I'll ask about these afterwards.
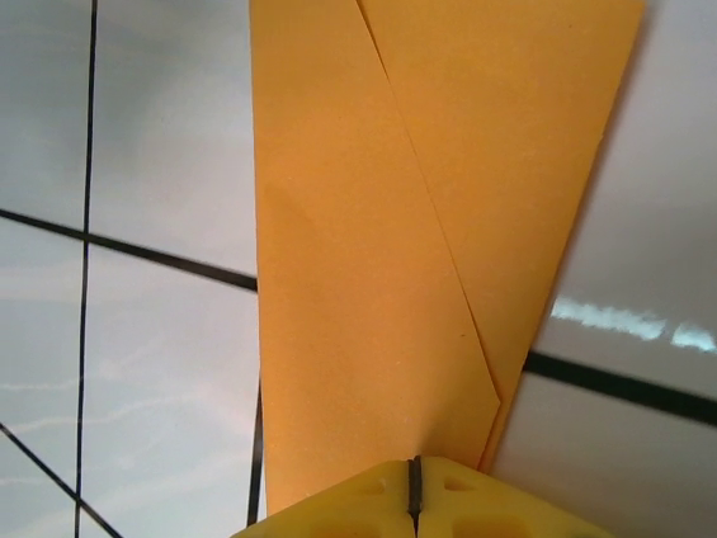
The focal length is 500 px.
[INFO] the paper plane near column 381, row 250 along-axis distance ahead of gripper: 2.1 centimetres
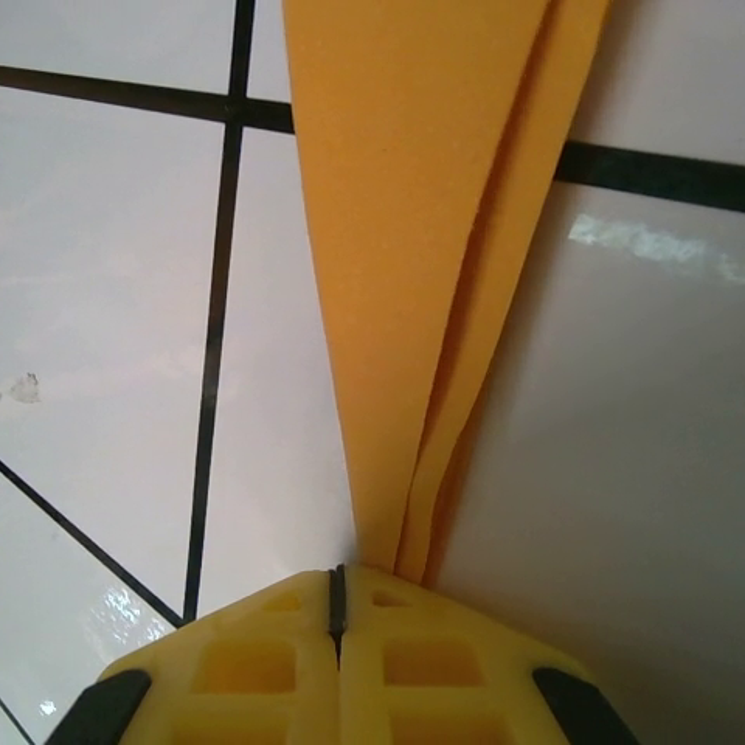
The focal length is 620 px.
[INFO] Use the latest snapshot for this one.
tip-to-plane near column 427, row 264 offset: right: 1.0 centimetres, up: 5.2 centimetres, forward: 0.3 centimetres
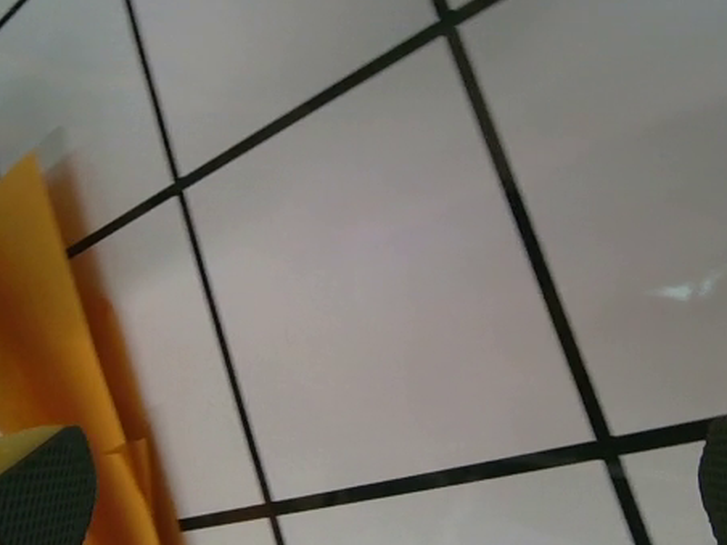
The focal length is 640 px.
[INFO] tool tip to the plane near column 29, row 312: 19.4 centimetres
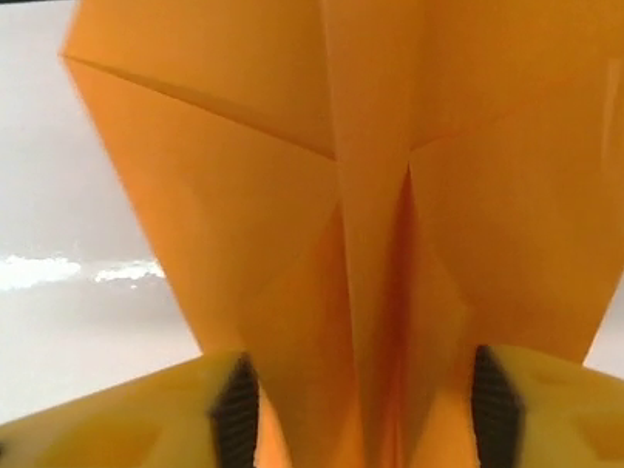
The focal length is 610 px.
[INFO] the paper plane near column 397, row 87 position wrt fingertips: right: 0.7 centimetres, up: 3.0 centimetres, forward: 4.6 centimetres
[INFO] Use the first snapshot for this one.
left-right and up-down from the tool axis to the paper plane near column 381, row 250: left: 0.7 centimetres, up: 3.9 centimetres
